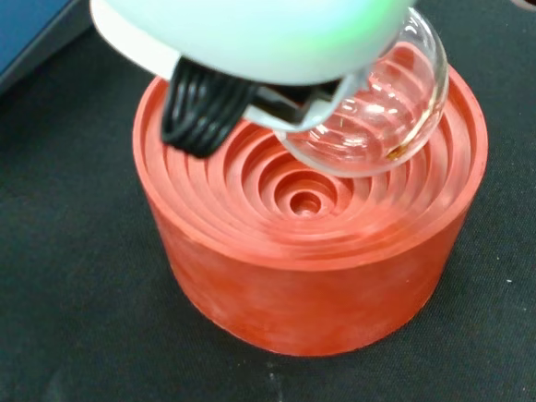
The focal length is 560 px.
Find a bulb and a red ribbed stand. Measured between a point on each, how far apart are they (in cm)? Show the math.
Bulb: at (378, 127), depth ≈ 14.4 cm
Red ribbed stand: at (306, 261), depth ≈ 12.8 cm
Difference in the image plane ≈ 3.7 cm
Depth difference = 14.4 - 12.8 = 1.6 cm
Total distance = √(difference in the image plane² + depth difference²) = √(3.7² + 1.6²) = 4.0 cm
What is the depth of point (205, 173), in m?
0.16
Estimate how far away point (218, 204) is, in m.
0.15
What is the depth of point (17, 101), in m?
0.23
